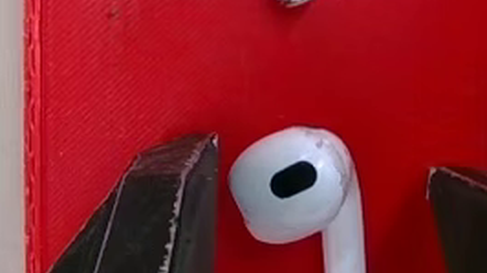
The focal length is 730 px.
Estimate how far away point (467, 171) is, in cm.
9.9
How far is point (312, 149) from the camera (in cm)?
10.1
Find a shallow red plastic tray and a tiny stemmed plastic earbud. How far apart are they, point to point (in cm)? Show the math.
Shallow red plastic tray: pixel (486, 35), depth ≈ 11.1 cm
Tiny stemmed plastic earbud: pixel (293, 182), depth ≈ 10.1 cm
Offset in the image plane ≈ 3.7 cm
Depth offset = 11.1 - 10.1 = 1.0 cm
Straight-line distance = √(offset in the image plane² + depth offset²) = √(3.7² + 1.0²) = 3.8 cm
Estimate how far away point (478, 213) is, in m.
0.088
